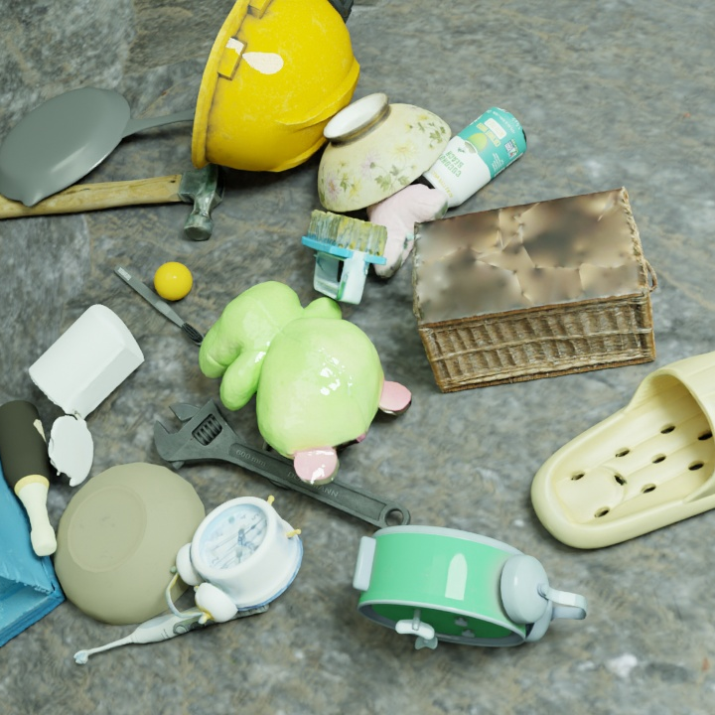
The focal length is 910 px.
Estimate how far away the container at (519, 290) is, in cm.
76.6
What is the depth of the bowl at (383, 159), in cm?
89.7
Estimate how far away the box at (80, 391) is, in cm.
90.9
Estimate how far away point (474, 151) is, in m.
0.86
